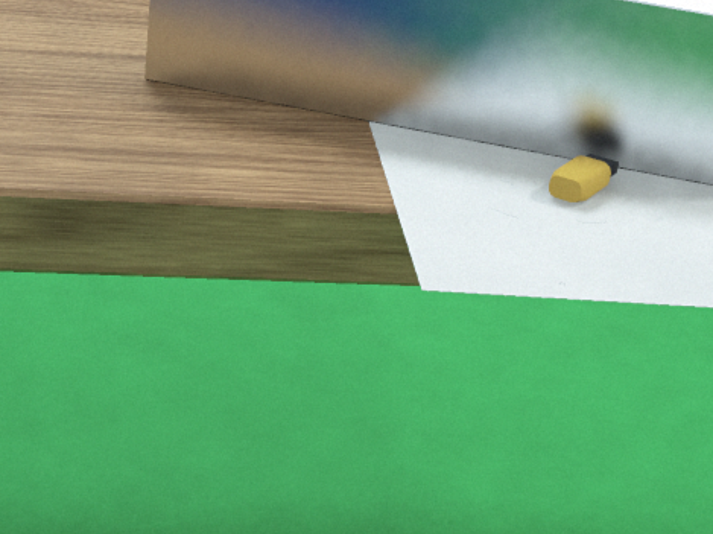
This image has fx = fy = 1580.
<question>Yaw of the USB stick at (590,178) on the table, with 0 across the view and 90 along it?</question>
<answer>60°.</answer>
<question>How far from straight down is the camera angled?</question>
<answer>66°.</answer>
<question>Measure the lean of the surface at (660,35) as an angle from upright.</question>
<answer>0°.</answer>
